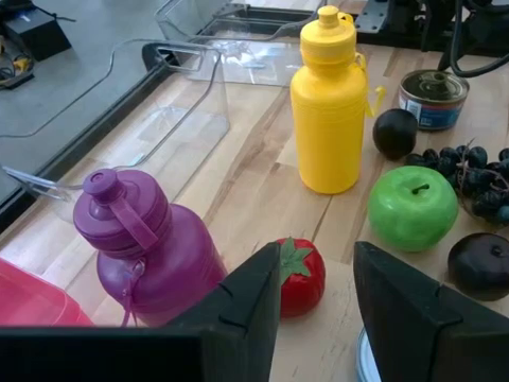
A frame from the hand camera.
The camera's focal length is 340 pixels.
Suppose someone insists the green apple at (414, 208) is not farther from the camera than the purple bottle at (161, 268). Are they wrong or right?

wrong

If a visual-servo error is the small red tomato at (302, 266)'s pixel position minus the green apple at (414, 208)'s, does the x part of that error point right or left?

left

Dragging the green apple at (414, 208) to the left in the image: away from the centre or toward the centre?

toward the centre

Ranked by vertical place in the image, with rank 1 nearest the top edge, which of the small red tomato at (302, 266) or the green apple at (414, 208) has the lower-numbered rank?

the green apple

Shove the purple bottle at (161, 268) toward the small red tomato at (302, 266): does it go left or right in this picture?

right

